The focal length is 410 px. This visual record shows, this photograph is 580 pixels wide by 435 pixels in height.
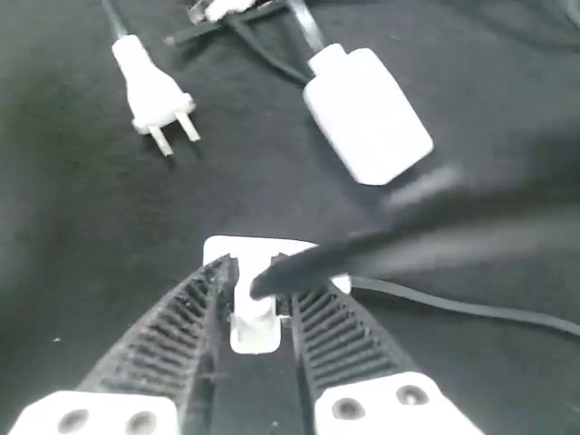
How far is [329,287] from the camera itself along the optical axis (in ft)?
0.361

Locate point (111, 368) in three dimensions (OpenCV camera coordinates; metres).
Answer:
(-0.035, 0.032, 0.083)

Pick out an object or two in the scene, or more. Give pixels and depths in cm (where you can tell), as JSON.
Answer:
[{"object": "black cord", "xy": [381, 250]}, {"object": "small white plug", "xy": [253, 319], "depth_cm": 11.8}, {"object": "white outlet socket", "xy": [368, 117], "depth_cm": 16.3}, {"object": "loose two-prong plug", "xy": [153, 95], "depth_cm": 16.8}]

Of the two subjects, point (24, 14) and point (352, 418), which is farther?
point (24, 14)

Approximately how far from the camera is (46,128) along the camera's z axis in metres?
0.176

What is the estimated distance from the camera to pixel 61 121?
177mm

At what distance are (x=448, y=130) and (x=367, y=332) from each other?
0.422 feet

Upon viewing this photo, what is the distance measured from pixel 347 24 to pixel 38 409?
18.5cm

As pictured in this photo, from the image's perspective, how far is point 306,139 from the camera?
184 mm

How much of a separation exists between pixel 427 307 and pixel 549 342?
2.25 inches

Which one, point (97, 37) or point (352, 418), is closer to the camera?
point (352, 418)

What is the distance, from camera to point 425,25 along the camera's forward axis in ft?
0.638

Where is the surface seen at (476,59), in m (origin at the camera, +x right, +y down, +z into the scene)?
(0.090, -0.072, 0.194)

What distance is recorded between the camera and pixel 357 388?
3.09 inches

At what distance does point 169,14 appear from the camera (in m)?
0.186

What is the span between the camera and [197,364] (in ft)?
0.284

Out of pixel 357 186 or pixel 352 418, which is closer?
pixel 352 418

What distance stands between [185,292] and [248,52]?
123 millimetres
